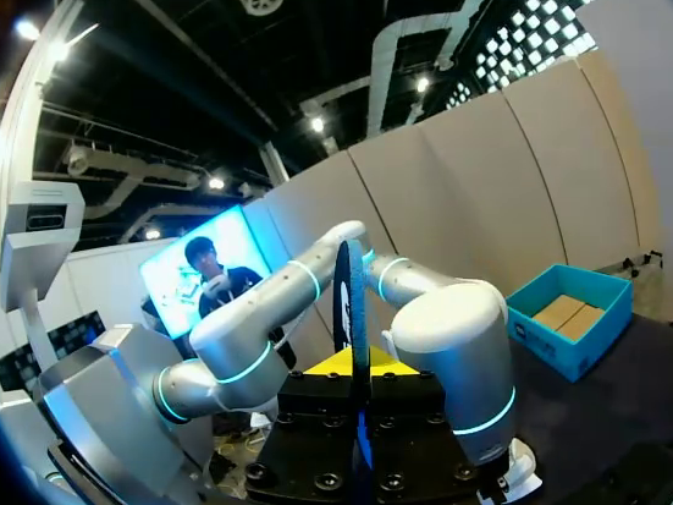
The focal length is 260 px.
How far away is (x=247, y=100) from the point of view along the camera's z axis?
13.142ft

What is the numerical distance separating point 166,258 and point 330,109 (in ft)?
16.263

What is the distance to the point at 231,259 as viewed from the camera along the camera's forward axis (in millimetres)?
1755

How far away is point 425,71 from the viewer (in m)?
4.378

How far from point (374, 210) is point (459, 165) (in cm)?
78.6

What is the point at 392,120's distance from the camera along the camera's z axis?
544.1 centimetres

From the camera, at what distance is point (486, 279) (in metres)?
1.889

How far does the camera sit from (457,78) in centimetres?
424.7

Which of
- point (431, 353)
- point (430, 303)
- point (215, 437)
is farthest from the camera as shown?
point (215, 437)

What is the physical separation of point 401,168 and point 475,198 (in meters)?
0.648

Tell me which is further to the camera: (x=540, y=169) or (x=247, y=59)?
(x=247, y=59)

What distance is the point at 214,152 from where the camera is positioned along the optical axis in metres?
4.825

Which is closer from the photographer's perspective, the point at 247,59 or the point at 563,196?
the point at 563,196

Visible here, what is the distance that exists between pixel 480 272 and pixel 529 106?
1468mm

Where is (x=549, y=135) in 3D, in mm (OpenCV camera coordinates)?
(1617, -930, 1326)

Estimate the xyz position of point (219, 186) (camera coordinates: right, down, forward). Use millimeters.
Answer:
(-2764, -1519, 5435)

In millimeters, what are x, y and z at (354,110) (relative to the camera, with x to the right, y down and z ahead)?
(356, -3270, 5288)

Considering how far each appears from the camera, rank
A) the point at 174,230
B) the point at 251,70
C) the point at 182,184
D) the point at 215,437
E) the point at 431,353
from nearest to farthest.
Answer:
the point at 431,353 < the point at 215,437 < the point at 251,70 < the point at 182,184 < the point at 174,230

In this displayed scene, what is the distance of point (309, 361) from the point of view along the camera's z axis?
2.280 m

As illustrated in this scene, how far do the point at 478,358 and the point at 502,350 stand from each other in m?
0.032

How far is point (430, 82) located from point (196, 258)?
18.418 feet

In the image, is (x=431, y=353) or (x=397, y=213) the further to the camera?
(x=397, y=213)

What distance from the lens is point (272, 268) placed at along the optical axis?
2.195 meters
